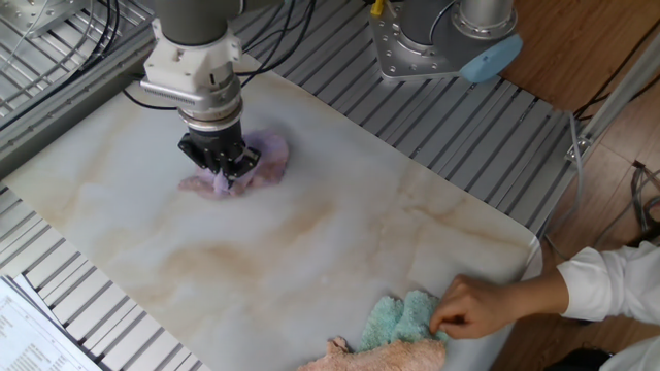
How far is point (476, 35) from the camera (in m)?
0.82
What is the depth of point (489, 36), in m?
0.82
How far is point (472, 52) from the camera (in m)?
0.86
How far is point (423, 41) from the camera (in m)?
0.99
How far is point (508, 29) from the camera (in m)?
0.82
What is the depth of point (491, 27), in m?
0.81
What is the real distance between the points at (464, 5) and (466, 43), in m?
0.07
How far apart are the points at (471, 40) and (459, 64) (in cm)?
6.5
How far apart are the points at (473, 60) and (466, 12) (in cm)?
9.1
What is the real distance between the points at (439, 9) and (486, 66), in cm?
14.2
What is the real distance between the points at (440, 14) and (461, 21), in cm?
7.6
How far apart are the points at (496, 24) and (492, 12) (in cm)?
2.9
